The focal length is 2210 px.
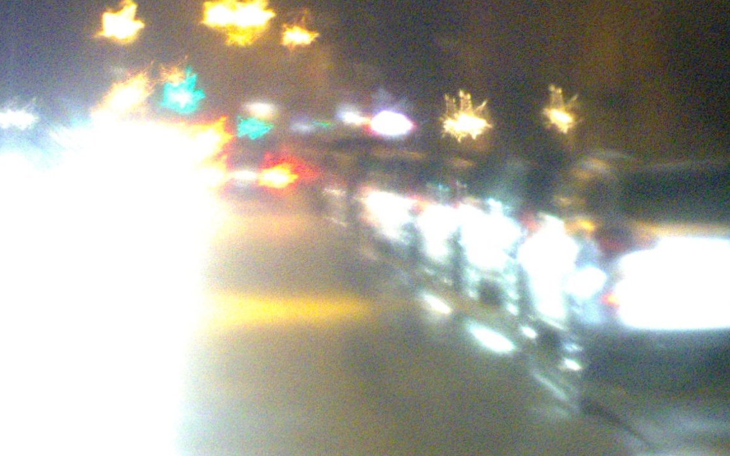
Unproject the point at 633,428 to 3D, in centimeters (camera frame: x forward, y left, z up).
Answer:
(1173, -142, -105)

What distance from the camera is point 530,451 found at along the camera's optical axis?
36.6ft

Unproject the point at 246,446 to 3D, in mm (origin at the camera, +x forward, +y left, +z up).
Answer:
(11346, 610, -1115)

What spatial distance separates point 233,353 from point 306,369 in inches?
44.9

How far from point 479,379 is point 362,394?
38.1 inches

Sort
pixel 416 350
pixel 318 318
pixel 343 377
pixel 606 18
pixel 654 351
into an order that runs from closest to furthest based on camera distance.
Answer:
pixel 654 351 < pixel 343 377 < pixel 416 350 < pixel 318 318 < pixel 606 18

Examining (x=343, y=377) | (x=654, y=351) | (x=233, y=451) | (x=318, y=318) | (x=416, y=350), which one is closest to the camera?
(x=233, y=451)

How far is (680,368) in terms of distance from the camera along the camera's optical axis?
44.7 ft

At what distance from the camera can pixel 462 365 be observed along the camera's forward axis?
1546cm

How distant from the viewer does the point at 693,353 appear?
1359cm

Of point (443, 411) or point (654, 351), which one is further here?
point (654, 351)

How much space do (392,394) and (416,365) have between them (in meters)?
1.94

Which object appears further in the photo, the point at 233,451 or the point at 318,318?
the point at 318,318

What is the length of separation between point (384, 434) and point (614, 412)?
215 centimetres

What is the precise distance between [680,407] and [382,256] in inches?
653

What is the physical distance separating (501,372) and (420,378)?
1.97ft

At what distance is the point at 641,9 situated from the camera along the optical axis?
6403 cm

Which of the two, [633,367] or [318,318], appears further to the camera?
[318,318]

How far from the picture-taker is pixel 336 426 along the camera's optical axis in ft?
39.9

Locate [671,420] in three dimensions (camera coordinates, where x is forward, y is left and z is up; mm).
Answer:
(13275, -1831, -1147)

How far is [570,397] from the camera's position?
13.7 m

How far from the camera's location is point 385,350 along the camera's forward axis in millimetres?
16554

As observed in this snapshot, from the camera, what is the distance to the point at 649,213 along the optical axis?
13640mm
